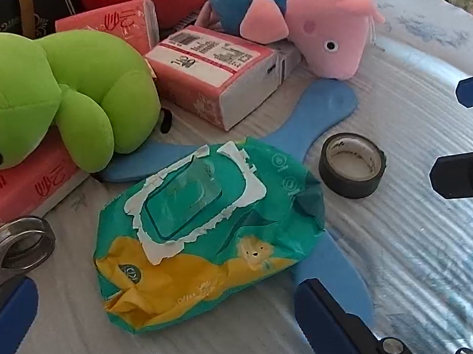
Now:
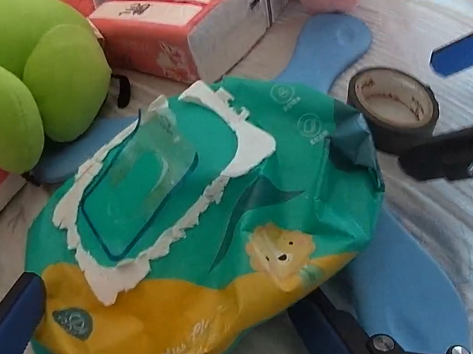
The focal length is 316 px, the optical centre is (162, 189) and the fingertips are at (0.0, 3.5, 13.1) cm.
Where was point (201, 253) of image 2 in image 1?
[213, 244]
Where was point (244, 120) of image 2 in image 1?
[252, 173]
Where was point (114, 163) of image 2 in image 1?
[170, 182]
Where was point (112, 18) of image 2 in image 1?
[165, 64]
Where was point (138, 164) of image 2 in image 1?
[186, 187]
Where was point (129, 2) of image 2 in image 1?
[179, 52]
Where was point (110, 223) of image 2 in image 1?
[163, 218]
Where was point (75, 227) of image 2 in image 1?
[139, 215]
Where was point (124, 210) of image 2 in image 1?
[173, 212]
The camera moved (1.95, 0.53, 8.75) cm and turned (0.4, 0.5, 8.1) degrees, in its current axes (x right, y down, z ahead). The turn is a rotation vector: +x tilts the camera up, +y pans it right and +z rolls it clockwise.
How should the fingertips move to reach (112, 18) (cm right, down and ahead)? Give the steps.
Same point in image 1: (165, 64)
Lens distortion: too large to triangulate
Depth: about 20.1 cm
Right of the camera: about -3.6 cm
Down from the camera: about -12.3 cm
From the fingertips = (right, down, depth) - fingertips = (-3.6, -12.3, 20.1) - (0.0, 3.5, 13.1) = (-3.6, -15.8, 7.0) cm
Would the fingertips close on that exact spot? no
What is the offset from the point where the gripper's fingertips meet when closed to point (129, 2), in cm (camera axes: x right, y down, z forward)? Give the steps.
Same point in image 1: (179, 52)
Lens distortion: too large to triangulate
Depth: about 20.3 cm
Right of the camera: about -2.4 cm
Down from the camera: about -13.8 cm
From the fingertips = (right, down, depth) - fingertips = (-2.4, -13.8, 20.3) - (0.0, 3.5, 13.1) = (-2.4, -17.3, 7.2) cm
Would the fingertips close on that exact spot? no
